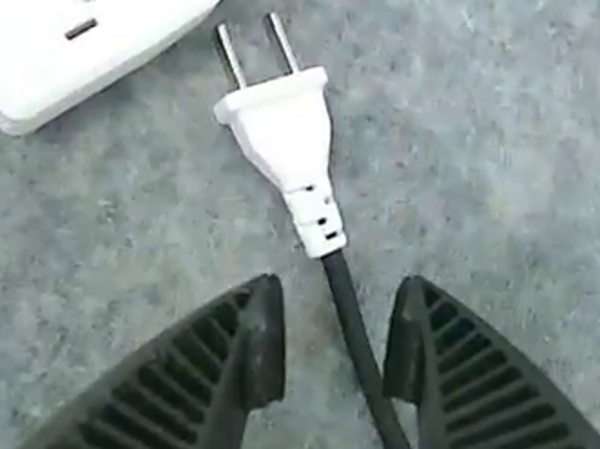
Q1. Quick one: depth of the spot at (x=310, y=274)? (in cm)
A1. about 17.9 cm

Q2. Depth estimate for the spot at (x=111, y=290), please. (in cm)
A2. about 16.5 cm

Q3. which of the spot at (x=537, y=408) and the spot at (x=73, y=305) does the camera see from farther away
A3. the spot at (x=73, y=305)

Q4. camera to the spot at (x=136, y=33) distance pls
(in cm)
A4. about 15.2 cm

